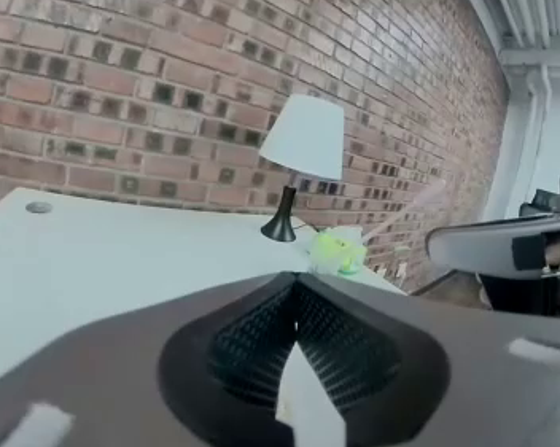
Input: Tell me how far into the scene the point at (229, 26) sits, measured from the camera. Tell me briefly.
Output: Estimated at 466 millimeters.
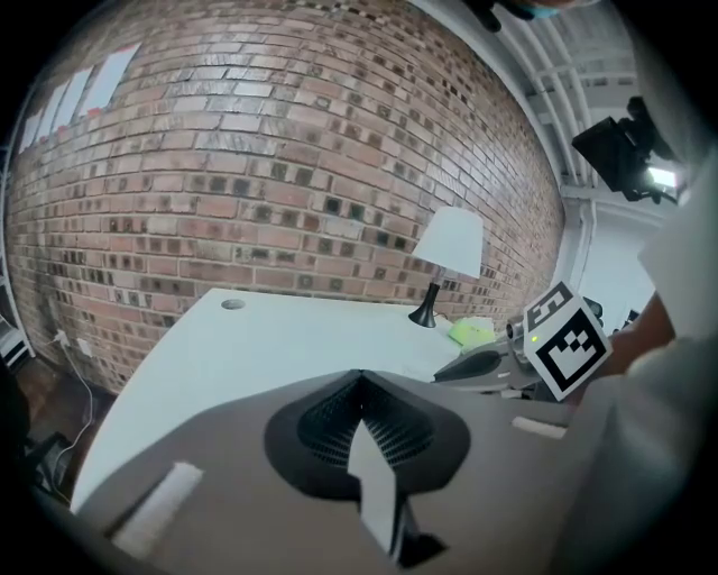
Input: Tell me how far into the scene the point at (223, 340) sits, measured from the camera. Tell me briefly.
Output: Estimated at 243 millimeters.
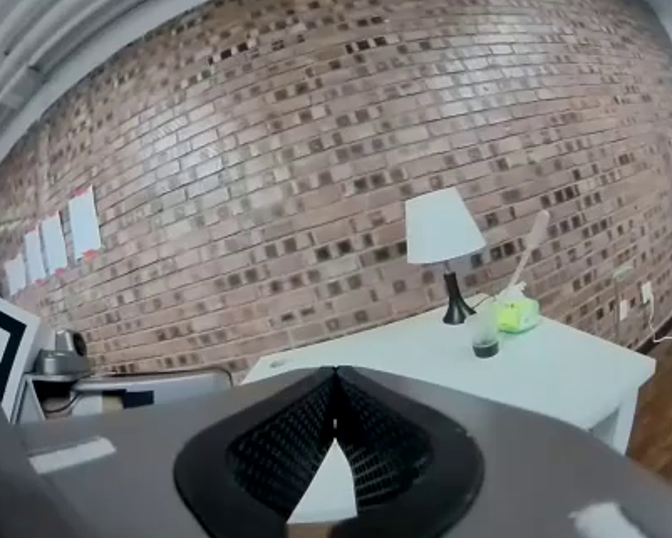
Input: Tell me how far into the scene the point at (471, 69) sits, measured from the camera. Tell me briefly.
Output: Estimated at 727 millimeters.
